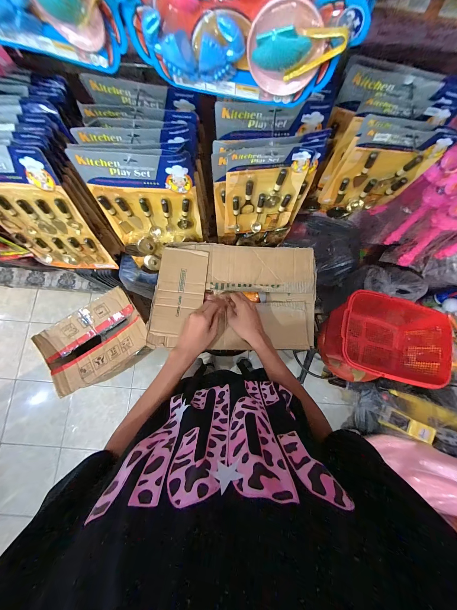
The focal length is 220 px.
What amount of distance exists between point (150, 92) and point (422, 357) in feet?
4.106

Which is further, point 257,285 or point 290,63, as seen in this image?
point 257,285

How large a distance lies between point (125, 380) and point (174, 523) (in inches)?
54.08

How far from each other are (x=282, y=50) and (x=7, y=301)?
2206 mm

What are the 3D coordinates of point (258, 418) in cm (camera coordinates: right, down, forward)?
(4.7, 17.4, 33.2)

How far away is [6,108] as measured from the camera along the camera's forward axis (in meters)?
0.521

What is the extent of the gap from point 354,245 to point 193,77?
1.110m

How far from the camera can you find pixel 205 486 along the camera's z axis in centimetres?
21.9

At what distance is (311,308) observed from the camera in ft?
2.082

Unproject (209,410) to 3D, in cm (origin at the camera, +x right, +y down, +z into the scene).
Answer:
(-3.4, 18.9, 39.0)

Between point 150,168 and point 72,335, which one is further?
point 72,335

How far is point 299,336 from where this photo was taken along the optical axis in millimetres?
605

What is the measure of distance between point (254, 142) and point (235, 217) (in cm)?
19.8

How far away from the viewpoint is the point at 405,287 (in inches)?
38.82

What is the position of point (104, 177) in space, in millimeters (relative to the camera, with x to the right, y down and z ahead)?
(-306, -316, 543)

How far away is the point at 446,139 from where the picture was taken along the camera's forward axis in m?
0.480

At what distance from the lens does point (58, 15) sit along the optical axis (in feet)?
0.877

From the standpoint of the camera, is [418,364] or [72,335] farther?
[72,335]

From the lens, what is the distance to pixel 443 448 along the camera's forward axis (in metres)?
1.019

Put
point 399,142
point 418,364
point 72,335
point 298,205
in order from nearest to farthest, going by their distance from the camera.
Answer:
point 399,142
point 298,205
point 418,364
point 72,335

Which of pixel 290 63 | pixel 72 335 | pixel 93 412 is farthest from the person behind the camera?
pixel 93 412

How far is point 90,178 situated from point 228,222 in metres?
0.378

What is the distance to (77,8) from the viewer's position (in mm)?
260
